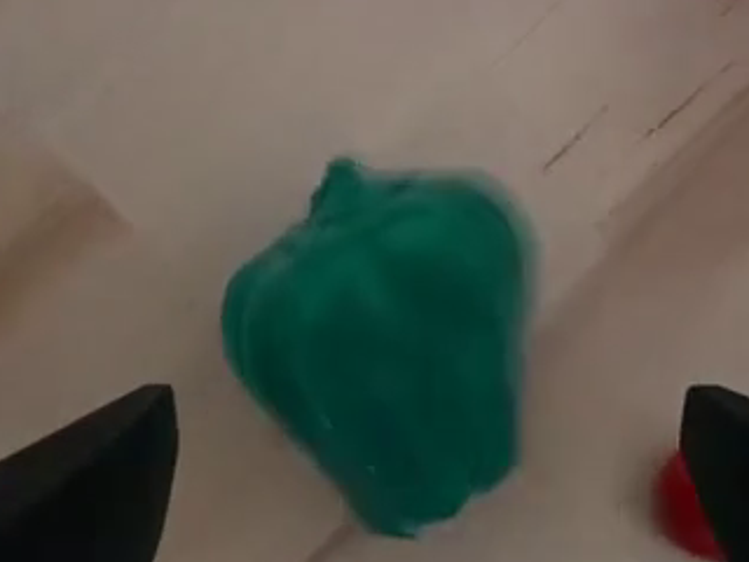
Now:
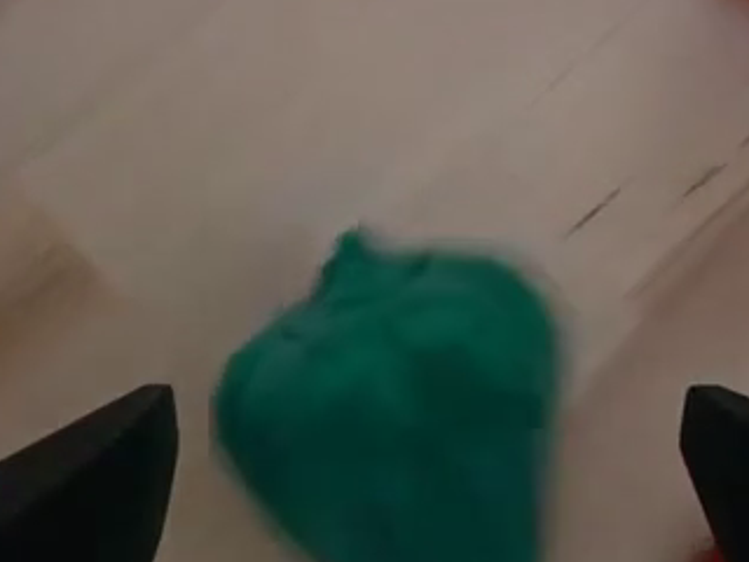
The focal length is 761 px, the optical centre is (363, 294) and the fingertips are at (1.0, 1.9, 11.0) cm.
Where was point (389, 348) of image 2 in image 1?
[374, 257]
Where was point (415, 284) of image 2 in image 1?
[399, 200]
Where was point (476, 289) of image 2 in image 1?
[455, 206]
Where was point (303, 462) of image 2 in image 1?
[301, 358]
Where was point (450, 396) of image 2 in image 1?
[430, 298]
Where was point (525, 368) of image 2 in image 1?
[498, 275]
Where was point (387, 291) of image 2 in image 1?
[372, 207]
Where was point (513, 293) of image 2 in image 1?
[488, 211]
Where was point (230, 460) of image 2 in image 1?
[236, 371]
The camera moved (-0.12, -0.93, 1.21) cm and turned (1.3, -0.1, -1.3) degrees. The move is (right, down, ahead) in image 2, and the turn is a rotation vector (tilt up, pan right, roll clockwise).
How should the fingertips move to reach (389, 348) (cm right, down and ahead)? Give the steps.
In image 1: (374, 257)
Lens distortion: small
Corrected for the turn = (374, 257) rotated by (-1.3, 0.1, 1.3) degrees = (376, 275)
Parallax in y = 275 − 348 = -73 px
Pixels from centre = 275 − 294 = -19 px
Depth = (focal length × move down − pixels from centre × move ahead) ÷ parallax = (761 × (-0.93) − (-19) × 1.21) ÷ (-73) = (-707.73 − (-22.99)) ÷ (-73) = -684.74 ÷ (-73) = 9.4 cm
Right of the camera = (x − centre x) × depth ÷ focal length = (389 − 363) × 9.4 ÷ 761 = 0.3 cm
Down from the camera = (y − centre y) × depth ÷ focal length = (348 − 294) × 9.4 ÷ 761 = 0.7 cm
From the fingertips = (right, down, depth) − fingertips = (0.3, 0.7, 9.4) − (1.0, 1.9, 11.0) = (-0.7, -1.2, -1.6) cm
Between the fingers? maybe
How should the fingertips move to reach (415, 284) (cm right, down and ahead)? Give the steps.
In image 1: (399, 200)
Lens distortion: small
Corrected for the turn = (399, 200) rotated by (-1.3, 0.1, 1.3) degrees = (402, 218)
Parallax in y = 218 − 284 = -66 px
Pixels from centre = 218 − 294 = -76 px
Depth = (focal length × move down − pixels from centre × move ahead) ÷ parallax = (761 × (-0.93) − (-76) × 1.21) ÷ (-66) = (-707.73 − (-91.96)) ÷ (-66) = -615.77 ÷ (-66) = 9.3 cm
Right of the camera = (x − centre x) × depth ÷ focal length = (415 − 363) × 9.3 ÷ 761 = 0.6 cm
Down from the camera = (y − centre y) × depth ÷ focal length = (284 − 294) × 9.3 ÷ 761 = -0.1 cm
From the fingertips = (right, down, depth) − fingertips = (0.6, -0.1, 9.3) − (1.0, 1.9, 11.0) = (-0.4, -2.0, -1.7) cm
Between the fingers? no
